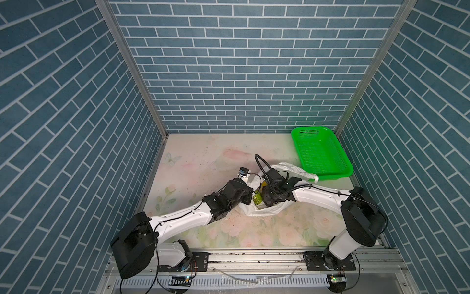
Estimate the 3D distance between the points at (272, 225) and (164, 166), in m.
0.696
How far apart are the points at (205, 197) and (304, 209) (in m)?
0.539
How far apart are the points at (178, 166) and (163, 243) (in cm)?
56.7
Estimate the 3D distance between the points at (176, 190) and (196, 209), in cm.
48.0
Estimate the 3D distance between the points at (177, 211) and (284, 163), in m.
0.544
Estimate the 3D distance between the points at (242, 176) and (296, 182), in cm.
20.5
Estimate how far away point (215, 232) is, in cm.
83.4
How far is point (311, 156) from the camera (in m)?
1.116
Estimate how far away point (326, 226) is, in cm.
85.7
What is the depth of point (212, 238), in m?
0.816
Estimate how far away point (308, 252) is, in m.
0.770
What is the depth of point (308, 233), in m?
0.831
